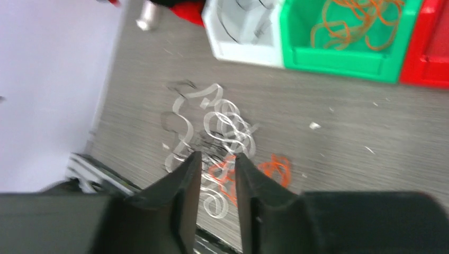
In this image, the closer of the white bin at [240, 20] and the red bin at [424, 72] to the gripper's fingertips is the red bin.
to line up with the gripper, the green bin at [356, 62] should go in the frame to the left.
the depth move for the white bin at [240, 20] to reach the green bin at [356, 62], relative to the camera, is closer
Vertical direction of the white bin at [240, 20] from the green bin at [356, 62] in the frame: up
